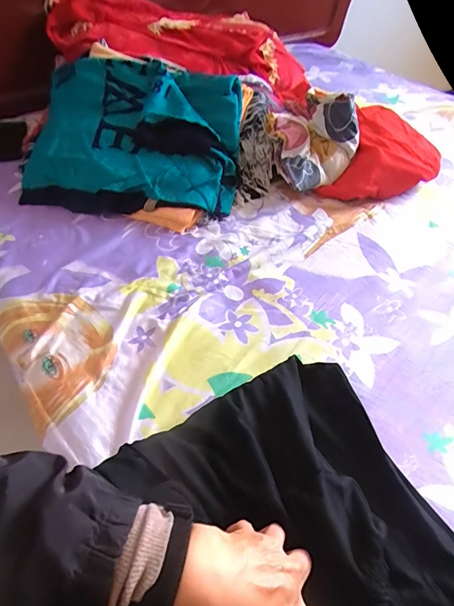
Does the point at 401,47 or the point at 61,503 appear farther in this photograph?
the point at 401,47

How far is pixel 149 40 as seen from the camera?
0.887m

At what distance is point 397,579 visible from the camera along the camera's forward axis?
1.181 feet

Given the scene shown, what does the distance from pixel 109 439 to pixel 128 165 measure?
1.596ft

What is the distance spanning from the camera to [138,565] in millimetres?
250

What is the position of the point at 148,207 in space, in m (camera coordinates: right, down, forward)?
(-0.139, -0.170, 0.699)

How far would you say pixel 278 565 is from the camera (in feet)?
1.010

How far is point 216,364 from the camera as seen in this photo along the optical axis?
1.736ft

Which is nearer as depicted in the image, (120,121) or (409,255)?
(409,255)

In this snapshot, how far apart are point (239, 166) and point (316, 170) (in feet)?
0.478

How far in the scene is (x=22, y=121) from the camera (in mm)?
966

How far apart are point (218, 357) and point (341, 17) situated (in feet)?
4.553

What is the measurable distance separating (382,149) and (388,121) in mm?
104

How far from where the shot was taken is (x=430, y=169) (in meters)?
0.747

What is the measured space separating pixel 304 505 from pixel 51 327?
1.308 ft

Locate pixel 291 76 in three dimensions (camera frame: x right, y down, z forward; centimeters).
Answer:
(17.2, -59.8, 104.2)

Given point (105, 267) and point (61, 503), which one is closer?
point (61, 503)

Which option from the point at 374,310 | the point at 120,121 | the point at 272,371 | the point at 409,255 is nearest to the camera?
the point at 272,371

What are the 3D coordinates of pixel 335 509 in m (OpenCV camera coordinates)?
(0.101, 0.192, 0.367)

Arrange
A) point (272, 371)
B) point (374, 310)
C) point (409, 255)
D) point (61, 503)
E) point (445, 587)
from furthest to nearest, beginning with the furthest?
point (409, 255) > point (374, 310) > point (272, 371) > point (445, 587) > point (61, 503)

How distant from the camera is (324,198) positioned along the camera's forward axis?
0.761 meters

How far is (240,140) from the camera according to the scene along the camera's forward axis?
2.478 ft

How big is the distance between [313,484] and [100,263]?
463 millimetres
